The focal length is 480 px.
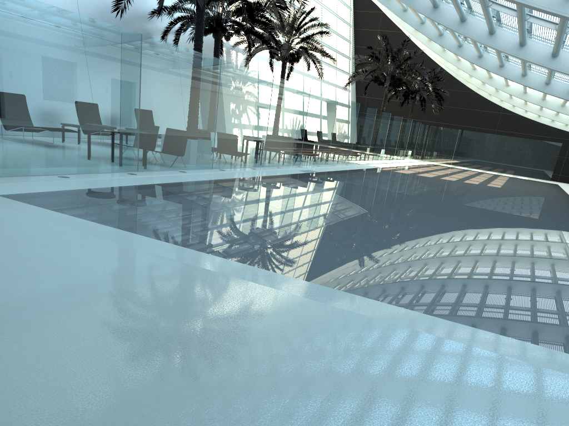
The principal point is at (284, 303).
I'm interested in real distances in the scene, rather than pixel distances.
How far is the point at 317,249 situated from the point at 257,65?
910 inches

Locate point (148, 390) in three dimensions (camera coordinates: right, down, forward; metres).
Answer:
(-0.73, 0.47, 2.60)

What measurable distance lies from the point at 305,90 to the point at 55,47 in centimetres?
1012

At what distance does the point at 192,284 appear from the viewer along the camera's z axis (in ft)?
14.0

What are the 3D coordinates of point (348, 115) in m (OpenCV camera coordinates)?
(2.73, -8.05, 20.78)

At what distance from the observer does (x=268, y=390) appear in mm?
2765

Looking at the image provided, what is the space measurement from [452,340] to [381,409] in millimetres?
1394

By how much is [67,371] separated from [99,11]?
17.8 meters

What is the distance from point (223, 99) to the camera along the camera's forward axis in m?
12.4

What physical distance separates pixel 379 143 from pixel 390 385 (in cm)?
2534

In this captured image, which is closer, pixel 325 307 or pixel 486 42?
pixel 325 307

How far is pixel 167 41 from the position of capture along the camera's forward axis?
63.9ft

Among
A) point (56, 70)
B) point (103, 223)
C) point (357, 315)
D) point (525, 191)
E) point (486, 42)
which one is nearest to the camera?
point (357, 315)

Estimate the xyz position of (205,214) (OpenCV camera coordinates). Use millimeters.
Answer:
(-1208, -1354, 7390)

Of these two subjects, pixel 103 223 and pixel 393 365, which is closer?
pixel 393 365

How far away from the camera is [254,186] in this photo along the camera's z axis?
36.4ft

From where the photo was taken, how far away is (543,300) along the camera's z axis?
5452 mm

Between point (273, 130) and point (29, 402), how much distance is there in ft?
46.7

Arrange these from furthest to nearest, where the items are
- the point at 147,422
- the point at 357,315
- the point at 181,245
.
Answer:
1. the point at 181,245
2. the point at 357,315
3. the point at 147,422

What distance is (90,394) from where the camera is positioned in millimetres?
2491

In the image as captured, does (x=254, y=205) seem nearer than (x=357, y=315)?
No

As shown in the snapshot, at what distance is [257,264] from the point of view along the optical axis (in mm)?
5242

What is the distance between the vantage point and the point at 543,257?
7.85 meters
